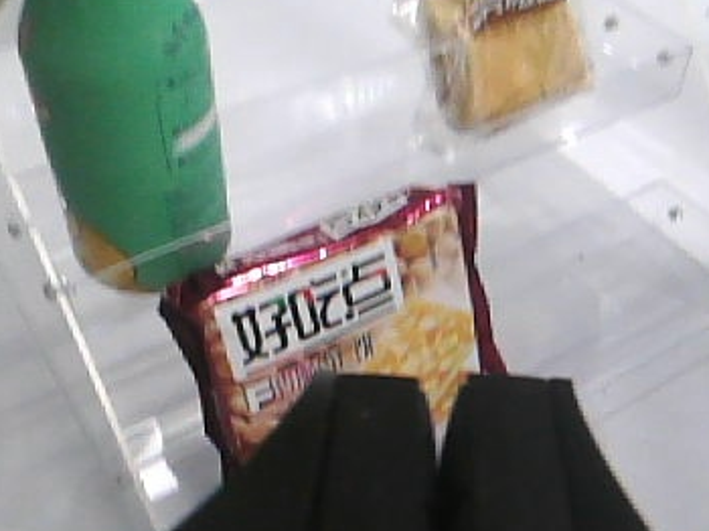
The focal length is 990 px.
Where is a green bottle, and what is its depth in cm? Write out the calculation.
Pixel: (110, 27)
Endpoints: (19, 51), (193, 4)
Apparent size = √((193 - 19)² + (51 - 4)²) = 180 px
Physical size ≈ 6.1 cm
Depth = focal length × physical size / apparent size = 990 × 6.1 / 180 = 33.5 cm
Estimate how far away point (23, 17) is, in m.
0.35
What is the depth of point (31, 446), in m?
0.48
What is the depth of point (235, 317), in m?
0.38
